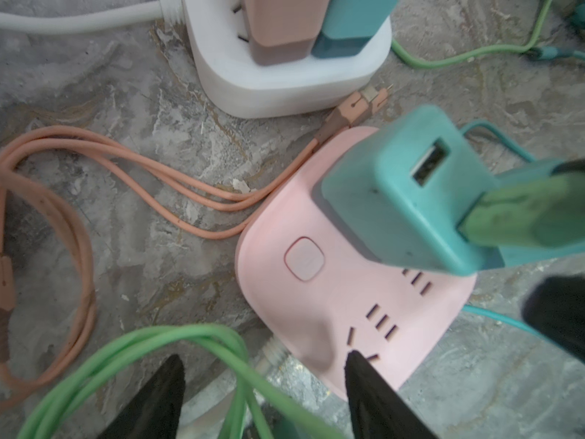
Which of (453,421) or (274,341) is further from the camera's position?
(453,421)

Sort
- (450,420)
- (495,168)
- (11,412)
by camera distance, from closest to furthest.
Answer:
(11,412) → (450,420) → (495,168)

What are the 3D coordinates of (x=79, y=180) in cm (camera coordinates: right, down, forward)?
(-10.3, -1.8, 10.8)

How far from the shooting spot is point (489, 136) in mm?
184

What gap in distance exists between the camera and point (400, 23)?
0.557 feet

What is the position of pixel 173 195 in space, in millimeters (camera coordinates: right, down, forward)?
(-61, -11, 121)

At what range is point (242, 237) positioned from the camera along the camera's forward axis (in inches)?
4.10

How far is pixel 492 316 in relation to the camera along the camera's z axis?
170mm

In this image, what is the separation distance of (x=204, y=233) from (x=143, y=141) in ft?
0.18

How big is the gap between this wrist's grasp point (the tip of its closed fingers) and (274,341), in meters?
0.04

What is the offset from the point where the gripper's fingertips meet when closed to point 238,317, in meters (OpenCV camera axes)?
(-0.017, -0.005, 0.033)

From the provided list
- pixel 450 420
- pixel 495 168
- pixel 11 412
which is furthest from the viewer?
pixel 495 168

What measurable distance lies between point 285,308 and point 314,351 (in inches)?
0.85

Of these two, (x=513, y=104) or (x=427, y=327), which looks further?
(x=513, y=104)

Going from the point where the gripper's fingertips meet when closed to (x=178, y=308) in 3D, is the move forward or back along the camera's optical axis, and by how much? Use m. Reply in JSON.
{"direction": "forward", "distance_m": 0.025}

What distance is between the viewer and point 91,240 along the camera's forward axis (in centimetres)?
10.8

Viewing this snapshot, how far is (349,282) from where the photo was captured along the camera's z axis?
0.11 metres

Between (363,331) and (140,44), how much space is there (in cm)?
17.0

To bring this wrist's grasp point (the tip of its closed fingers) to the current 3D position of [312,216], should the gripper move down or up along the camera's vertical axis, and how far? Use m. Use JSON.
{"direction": "up", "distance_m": 0.054}

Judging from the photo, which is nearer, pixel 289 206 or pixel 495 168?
pixel 289 206

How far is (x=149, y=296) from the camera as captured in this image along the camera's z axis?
0.11 meters

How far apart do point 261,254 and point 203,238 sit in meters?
0.04

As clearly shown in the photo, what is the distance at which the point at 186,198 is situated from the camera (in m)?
0.12

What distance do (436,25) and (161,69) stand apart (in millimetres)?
178

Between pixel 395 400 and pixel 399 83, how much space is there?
16.3 centimetres

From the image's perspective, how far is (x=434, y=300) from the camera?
12.1 centimetres

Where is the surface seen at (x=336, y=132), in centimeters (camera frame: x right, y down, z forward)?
(2.3, -4.3, 13.6)
